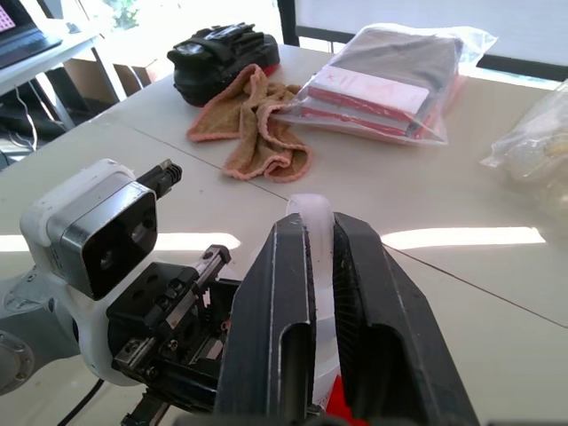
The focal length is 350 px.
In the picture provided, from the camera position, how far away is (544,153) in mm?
376

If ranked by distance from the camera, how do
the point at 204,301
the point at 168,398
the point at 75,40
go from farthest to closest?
the point at 75,40 > the point at 204,301 > the point at 168,398

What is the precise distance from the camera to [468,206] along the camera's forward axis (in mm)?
400

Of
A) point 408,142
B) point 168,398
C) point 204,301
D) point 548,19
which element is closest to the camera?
point 168,398

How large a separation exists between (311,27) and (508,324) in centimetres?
99.7

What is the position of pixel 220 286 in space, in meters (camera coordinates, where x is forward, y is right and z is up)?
(0.177, -0.030, -0.037)

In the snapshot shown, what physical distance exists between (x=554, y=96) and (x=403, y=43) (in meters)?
0.233

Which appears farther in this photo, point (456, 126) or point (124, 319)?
point (456, 126)

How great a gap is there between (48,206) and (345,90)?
447 mm

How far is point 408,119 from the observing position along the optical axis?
45.6 centimetres

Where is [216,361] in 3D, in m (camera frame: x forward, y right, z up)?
(0.154, -0.028, -0.066)

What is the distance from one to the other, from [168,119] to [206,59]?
0.417 feet

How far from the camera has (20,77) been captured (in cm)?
112.0

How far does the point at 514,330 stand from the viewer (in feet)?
0.973

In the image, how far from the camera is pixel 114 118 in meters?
0.680

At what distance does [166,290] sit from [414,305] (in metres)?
0.126

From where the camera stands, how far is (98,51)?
1333mm

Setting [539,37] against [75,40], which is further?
[75,40]

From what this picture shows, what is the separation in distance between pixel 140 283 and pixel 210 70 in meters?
0.544

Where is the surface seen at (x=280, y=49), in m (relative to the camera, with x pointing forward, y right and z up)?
(0.785, 0.000, 0.368)

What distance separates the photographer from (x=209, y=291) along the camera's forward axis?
17.9 cm

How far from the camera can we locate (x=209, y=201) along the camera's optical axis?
473 millimetres

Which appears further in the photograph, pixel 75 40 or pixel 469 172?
pixel 75 40
